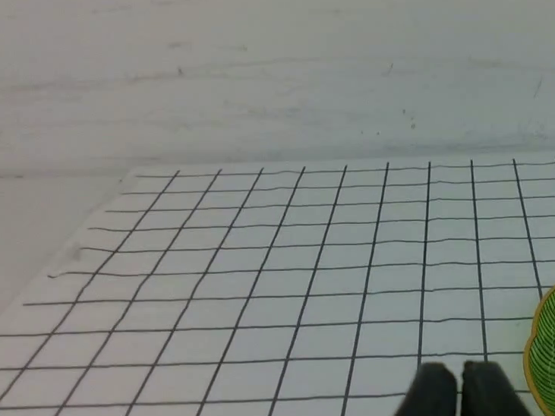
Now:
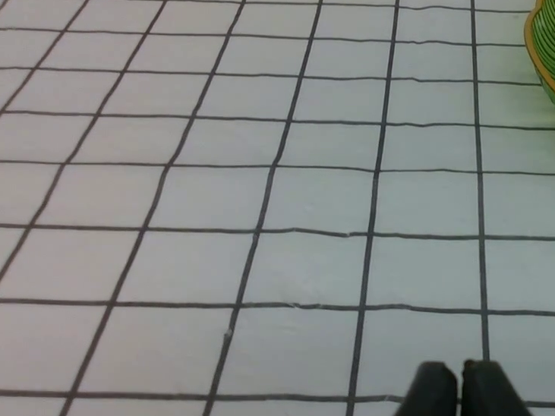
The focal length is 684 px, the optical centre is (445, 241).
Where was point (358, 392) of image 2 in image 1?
out of view
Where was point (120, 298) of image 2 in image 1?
out of view
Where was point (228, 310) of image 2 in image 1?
out of view
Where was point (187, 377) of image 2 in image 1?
out of view
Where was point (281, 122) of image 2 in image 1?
out of view
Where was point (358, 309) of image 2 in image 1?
out of view
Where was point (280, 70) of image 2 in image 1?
[329, 393]
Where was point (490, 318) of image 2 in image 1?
out of view
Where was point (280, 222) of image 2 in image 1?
out of view
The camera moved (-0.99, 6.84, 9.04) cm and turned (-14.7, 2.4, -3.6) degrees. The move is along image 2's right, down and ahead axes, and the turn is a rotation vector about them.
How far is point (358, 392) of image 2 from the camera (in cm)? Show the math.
Match in image 1: out of view, so can't triangulate
Depth ~ 23.6 cm
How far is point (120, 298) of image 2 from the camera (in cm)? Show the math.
Match in image 1: out of view, so can't triangulate
Depth ~ 26.0 cm
